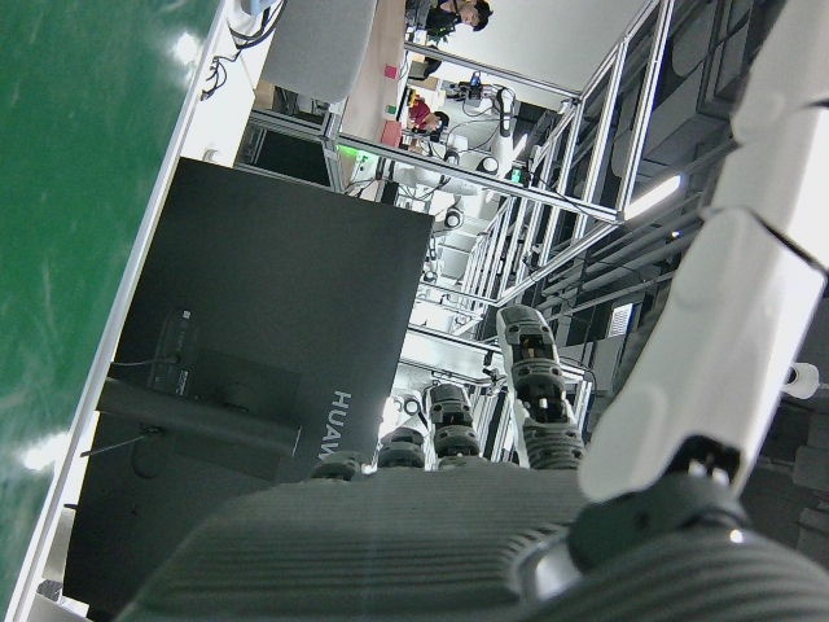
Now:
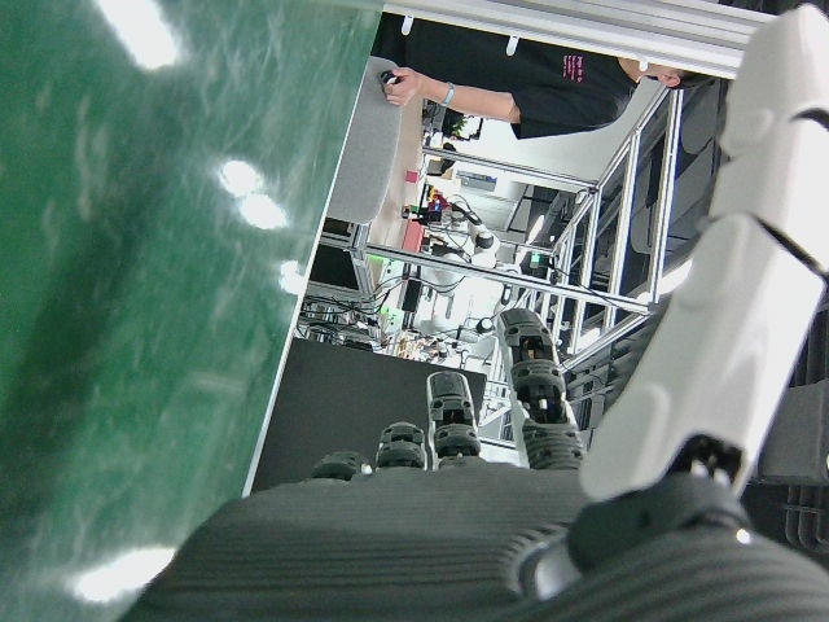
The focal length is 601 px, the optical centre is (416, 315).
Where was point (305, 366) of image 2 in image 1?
[254, 199]
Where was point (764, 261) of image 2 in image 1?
moved
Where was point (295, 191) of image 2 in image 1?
out of view
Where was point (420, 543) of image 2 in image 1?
on the gripper
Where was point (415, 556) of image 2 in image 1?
on the gripper
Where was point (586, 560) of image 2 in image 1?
on the gripper
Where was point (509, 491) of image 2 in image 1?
on the gripper
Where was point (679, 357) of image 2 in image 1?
on the gripper
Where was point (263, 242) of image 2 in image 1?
out of view
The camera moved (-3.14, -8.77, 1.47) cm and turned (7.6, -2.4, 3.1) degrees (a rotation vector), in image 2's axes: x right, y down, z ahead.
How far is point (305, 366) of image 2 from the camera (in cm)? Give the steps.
Same point in image 1: (254, 199)
Lens distortion: small
Without the rotation = (254, 199) rotated by (-7.6, 2.4, -3.1) degrees = (279, 289)
Disparity in y = 289 - 366 = -77 px
Pixels from centre = 289 - 315 = -26 px
Depth = (focal length × move down - pixels from centre × move ahead) / disparity = (601 × (-8.77) - (-26) × 1.47) / (-77) = (-5270.77 - (-38.22)) / (-77) = -5232.55 / (-77) = 68.0 cm
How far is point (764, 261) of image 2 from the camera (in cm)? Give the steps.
Same point in image 1: it moved, so can't triangulate
Depth ≈ 7.3 cm
